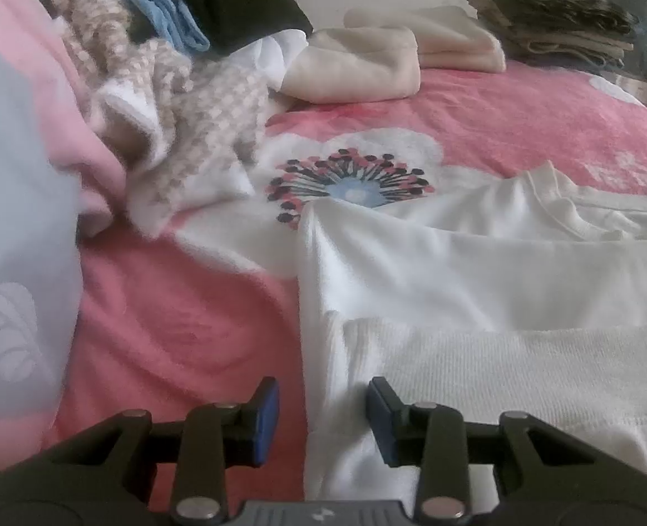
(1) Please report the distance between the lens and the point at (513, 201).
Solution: Around 27.3cm
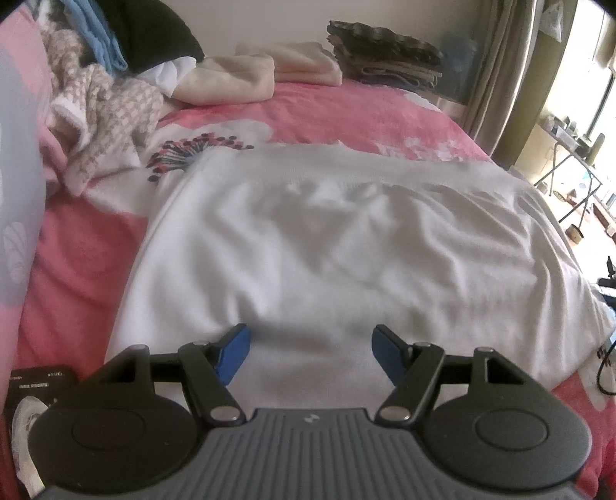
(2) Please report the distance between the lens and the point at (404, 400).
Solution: Around 6.5cm
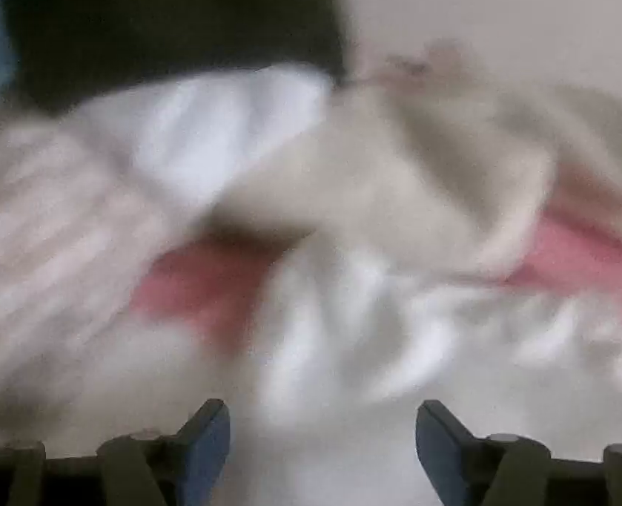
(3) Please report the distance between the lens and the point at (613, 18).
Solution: Around 116.3cm
